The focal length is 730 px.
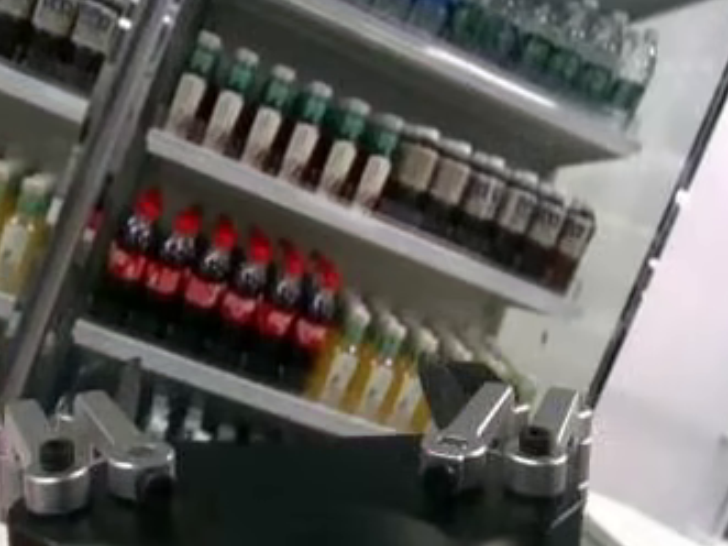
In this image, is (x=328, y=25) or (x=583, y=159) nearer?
(x=328, y=25)

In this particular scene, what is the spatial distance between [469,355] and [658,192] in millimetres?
451

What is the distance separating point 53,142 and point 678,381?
70.16 inches

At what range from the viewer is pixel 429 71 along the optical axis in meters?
1.360

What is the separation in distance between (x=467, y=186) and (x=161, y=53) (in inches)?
23.81

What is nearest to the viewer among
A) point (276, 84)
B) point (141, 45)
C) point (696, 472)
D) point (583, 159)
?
point (141, 45)

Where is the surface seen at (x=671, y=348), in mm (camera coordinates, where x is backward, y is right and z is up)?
(-2132, 859, -212)

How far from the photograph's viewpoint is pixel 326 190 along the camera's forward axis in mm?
1341

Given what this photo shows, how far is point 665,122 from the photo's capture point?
1.404 m

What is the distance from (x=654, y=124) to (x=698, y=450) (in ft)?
3.927

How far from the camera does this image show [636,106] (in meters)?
1.454

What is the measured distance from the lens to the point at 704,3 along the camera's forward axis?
1.428 m

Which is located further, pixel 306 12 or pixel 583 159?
pixel 583 159

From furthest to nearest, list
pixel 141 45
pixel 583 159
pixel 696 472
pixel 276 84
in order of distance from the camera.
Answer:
pixel 696 472, pixel 583 159, pixel 276 84, pixel 141 45

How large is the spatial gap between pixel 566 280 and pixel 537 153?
34.5 cm

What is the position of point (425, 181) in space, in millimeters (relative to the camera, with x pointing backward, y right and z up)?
(-1365, 110, 169)

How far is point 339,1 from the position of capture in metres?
1.272

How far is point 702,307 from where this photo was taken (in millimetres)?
2135

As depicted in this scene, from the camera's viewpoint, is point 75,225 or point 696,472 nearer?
point 75,225

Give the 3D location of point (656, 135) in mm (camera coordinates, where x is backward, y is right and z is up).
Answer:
(-1417, 545, 259)

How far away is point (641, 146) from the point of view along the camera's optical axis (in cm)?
144.4

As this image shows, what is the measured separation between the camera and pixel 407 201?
1385 millimetres

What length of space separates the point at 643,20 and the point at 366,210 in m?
0.742
